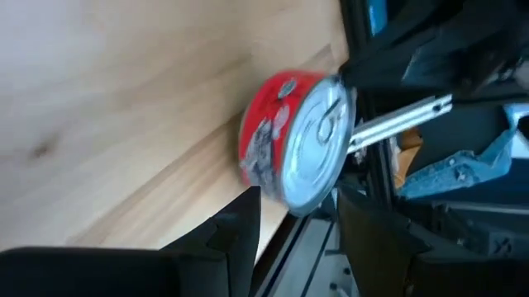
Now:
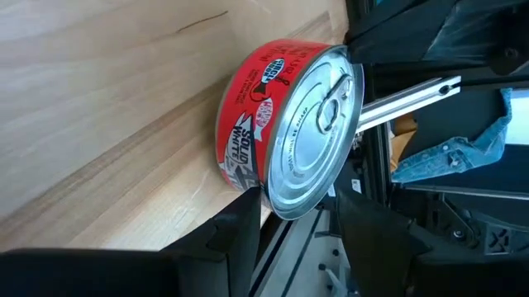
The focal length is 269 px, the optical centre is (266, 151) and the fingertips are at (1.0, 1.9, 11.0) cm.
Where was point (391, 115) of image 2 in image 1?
[390, 131]
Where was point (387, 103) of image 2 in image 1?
[385, 120]
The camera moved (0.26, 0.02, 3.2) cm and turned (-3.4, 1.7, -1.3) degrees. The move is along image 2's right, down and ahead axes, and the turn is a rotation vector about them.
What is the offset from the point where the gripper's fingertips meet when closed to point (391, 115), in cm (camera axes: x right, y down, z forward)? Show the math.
In image 1: (390, 131)
Lens distortion: small
With the camera's turn undone = (390, 131) rotated by (3.4, -1.7, 1.3) degrees = (382, 118)
Parallax in x = 382 - 391 = -9 px, too small to triangulate
Estimated depth ~ 29.5 cm
Right of the camera = (x - centre x) * depth / focal length = (391 - 266) * 29.5 / 269 = 13.7 cm
Down from the camera = (y - centre y) * depth / focal length = (115 - 151) * 29.5 / 269 = -3.9 cm
From the fingertips = (right, down, depth) - fingertips = (13.7, -3.9, 29.5) - (1.0, 1.9, 11.0) = (12.7, -5.8, 18.5) cm
Would closing now pinch that exact spot? no
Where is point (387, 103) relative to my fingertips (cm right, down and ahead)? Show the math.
In image 1: (385, 120)
Lens distortion: small
With the camera's turn undone = (385, 120) rotated by (3.4, -1.7, 1.3) degrees = (377, 107)
Parallax in x = 377 - 387 = -10 px
Pixels from centre = 377 - 266 = 111 px
Depth = (focal length * move right - pixels from centre * move ahead) / parallax = (269 * 0.26 - 111 * 3.2) / (-10) = (69.94 - 355.2) / (-10) = -285.26 / (-10) = 28.5 cm
Right of the camera = (x - centre x) * depth / focal length = (387 - 266) * 28.5 / 269 = 12.8 cm
Down from the camera = (y - centre y) * depth / focal length = (103 - 151) * 28.5 / 269 = -5.1 cm
From the fingertips = (right, down, depth) - fingertips = (12.8, -5.1, 28.5) - (1.0, 1.9, 11.0) = (11.8, -7.0, 17.5) cm
Would closing now pinch that exact spot? no
